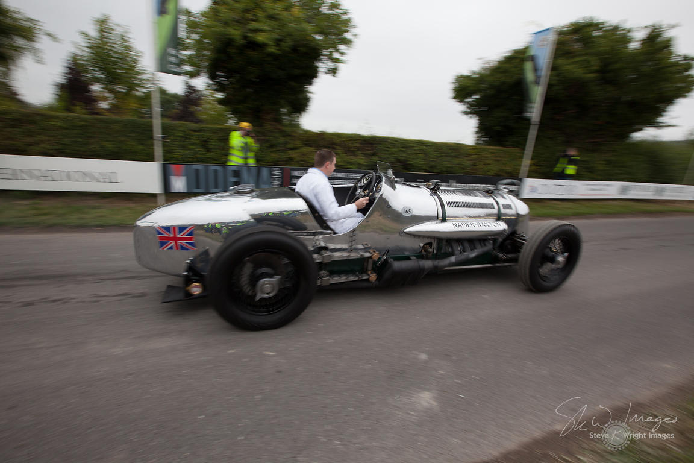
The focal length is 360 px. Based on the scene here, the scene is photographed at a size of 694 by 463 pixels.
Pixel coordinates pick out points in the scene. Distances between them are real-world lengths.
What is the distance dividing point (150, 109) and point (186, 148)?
10705mm

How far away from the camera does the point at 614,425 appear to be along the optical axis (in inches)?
79.6

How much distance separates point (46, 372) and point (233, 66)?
9018mm

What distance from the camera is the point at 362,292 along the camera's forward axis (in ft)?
12.1

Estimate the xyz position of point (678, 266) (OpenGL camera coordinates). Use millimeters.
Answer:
(5077, -541, -5512)

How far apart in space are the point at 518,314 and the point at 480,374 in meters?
1.21

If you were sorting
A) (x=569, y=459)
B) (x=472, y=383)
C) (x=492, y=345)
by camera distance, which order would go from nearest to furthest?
(x=569, y=459) < (x=472, y=383) < (x=492, y=345)

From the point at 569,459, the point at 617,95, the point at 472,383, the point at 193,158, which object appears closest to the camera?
the point at 569,459

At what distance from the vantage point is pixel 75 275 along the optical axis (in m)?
3.76

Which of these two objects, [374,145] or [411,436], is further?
[374,145]

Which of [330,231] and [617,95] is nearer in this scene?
[330,231]

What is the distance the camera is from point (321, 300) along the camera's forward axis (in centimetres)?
343

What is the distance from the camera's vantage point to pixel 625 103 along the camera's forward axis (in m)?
13.2

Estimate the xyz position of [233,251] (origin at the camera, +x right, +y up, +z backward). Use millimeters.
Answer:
(-797, -137, -2523)

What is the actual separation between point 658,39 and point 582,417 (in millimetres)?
15804

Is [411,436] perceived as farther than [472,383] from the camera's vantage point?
No

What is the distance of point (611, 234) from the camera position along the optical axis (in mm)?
7555

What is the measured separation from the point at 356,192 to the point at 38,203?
6.20 m

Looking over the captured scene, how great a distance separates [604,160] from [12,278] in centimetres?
1735

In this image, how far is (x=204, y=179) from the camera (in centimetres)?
792

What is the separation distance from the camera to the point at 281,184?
855cm

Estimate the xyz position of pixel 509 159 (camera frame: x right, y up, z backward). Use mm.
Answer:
(5686, 2521, -12586)

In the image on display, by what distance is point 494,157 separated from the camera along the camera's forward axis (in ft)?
40.6
